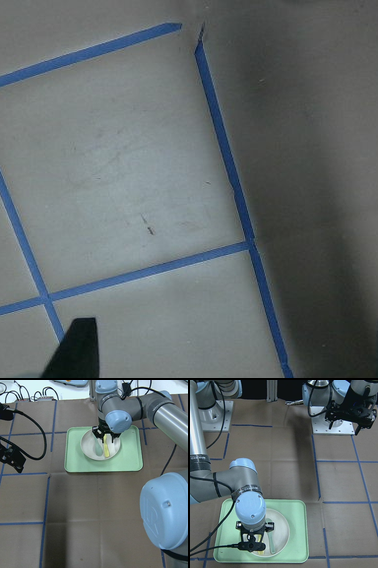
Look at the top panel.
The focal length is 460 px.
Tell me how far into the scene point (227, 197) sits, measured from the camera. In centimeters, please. 49.1 cm.
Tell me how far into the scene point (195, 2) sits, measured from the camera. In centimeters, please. 44.2 cm.
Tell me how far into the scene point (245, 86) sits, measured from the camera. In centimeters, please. 46.0 cm.
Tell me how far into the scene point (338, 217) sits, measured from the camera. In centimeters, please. 49.1 cm.
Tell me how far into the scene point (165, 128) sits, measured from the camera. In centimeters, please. 47.4 cm.
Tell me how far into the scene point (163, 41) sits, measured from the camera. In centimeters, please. 45.2 cm.
